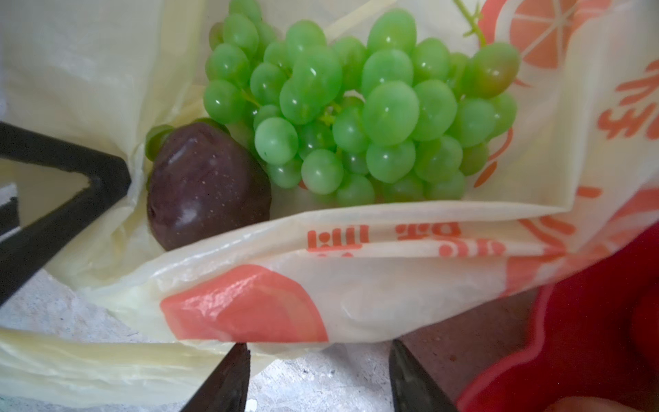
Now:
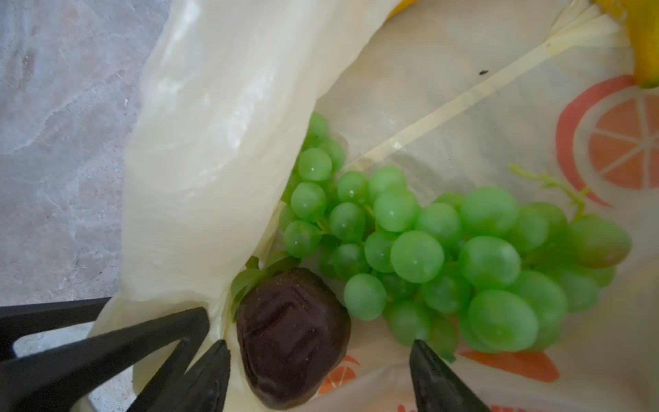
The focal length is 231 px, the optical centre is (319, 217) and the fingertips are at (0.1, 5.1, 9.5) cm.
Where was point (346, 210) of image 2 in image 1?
[265, 68]
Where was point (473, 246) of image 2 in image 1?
[369, 60]
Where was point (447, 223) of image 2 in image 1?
[350, 49]
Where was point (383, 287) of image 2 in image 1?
[297, 135]
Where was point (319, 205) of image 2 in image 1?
[241, 67]
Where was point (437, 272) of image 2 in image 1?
[336, 88]
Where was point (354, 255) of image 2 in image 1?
[272, 111]
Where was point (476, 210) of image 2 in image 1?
[376, 32]
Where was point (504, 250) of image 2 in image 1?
[394, 53]
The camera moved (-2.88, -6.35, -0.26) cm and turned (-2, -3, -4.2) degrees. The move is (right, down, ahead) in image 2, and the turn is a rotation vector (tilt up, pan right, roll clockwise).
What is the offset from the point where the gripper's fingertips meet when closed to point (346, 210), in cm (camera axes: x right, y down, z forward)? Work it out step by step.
Same point in image 1: (265, 68)
Lens distortion: small
Corrected for the turn = (265, 68) rotated by (2, 3, 4.2) degrees = (288, 55)
Disparity in y = 55 - 210 = -155 px
Pixels from centre = 55 - 217 = -162 px
Depth = (focal length * move down - pixels from centre * move ahead) / disparity = (231 * (-6.35) - (-162) * (-0.26)) / (-155) = (-1466.85 - 42.12) / (-155) = -1508.97 / (-155) = 9.7 cm
Right of the camera = (x - centre x) * depth / focal length = (346 - 319) * 9.7 / 231 = 1.1 cm
Down from the camera = (y - centre y) * depth / focal length = (210 - 217) * 9.7 / 231 = -0.3 cm
Offset = (right, down, depth) - fingertips = (1.1, -0.3, 9.7) - (0.1, 5.1, 9.5) = (1.0, -5.4, 0.2) cm
Would the fingertips close on that exact spot? no
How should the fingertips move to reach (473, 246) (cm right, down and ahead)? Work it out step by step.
Same point in image 1: (369, 60)
Lens distortion: small
Corrected for the turn = (369, 60) rotated by (2, 3, 4.2) degrees = (395, 50)
Disparity in y = 50 - 246 = -196 px
Pixels from centre = 50 - 217 = -167 px
Depth = (focal length * move down - pixels from centre * move ahead) / disparity = (231 * (-6.35) - (-167) * (-0.26)) / (-196) = (-1466.85 - 43.42) / (-196) = -1510.27 / (-196) = 7.7 cm
Right of the camera = (x - centre x) * depth / focal length = (473 - 319) * 7.7 / 231 = 5.1 cm
Down from the camera = (y - centre y) * depth / focal length = (246 - 217) * 7.7 / 231 = 1.0 cm
Offset = (right, down, depth) - fingertips = (5.1, 1.0, 7.7) - (0.1, 5.1, 9.5) = (5.0, -4.1, -1.8) cm
Would the fingertips close on that exact spot? no
